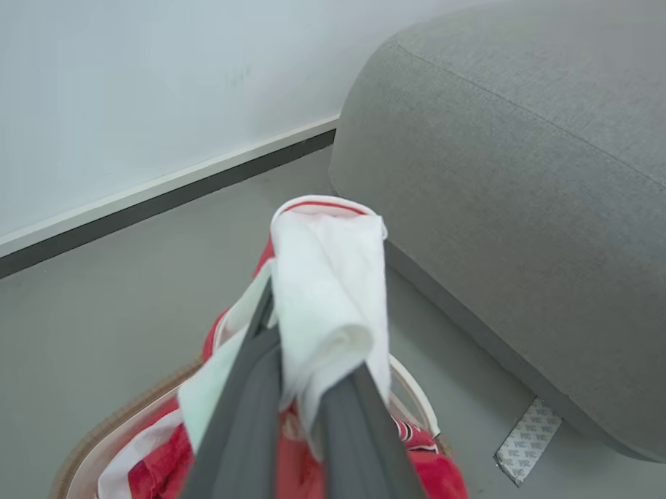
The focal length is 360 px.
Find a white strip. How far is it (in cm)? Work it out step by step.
Location: (528, 441)
Edges: (511, 430), (543, 452)
Size in pixels = √((543 − 511)² + (452 − 430)²) = 39 px
True size ≈ 4.7 cm
Distance = focal length × true size ÷ size in pixels = 360 × 4.7 ÷ 39 = 43.4 cm
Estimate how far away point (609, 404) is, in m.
0.342
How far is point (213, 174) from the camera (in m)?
0.670
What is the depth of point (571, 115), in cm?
30.9
